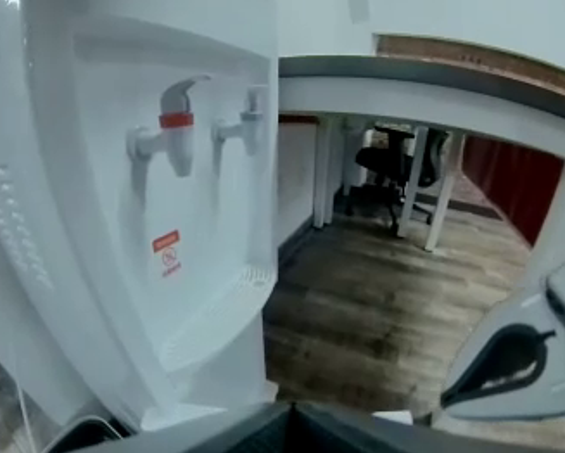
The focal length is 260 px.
The camera sees point 351,182 at a depth of 7.3 ft.
The camera sees point 444,355 at a depth of 2.4 ft.
The camera sees point 415,391 at a depth of 2.0 ft.
